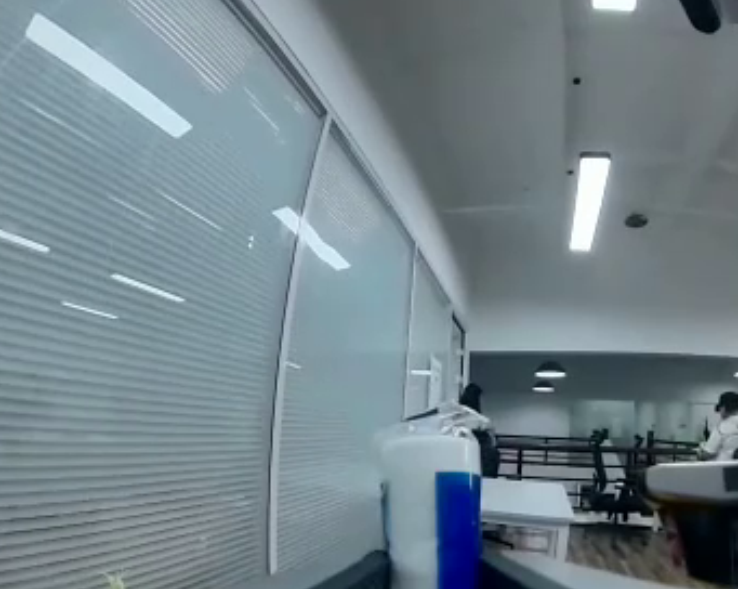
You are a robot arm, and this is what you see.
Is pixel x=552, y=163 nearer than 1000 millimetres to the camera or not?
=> No
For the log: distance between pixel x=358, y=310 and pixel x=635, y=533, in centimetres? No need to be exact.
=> The actual distance between pixel x=358, y=310 and pixel x=635, y=533 is close to 365 centimetres.
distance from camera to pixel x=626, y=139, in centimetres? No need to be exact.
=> From the viewpoint of this photo, pixel x=626, y=139 is 245 centimetres away.
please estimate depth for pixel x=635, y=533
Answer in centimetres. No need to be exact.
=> From the lens, pixel x=635, y=533 is about 207 centimetres away.
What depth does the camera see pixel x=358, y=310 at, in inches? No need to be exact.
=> The estimated depth of pixel x=358, y=310 from the camera is 60 inches.
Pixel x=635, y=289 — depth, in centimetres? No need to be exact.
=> From the lens, pixel x=635, y=289 is about 327 centimetres away.
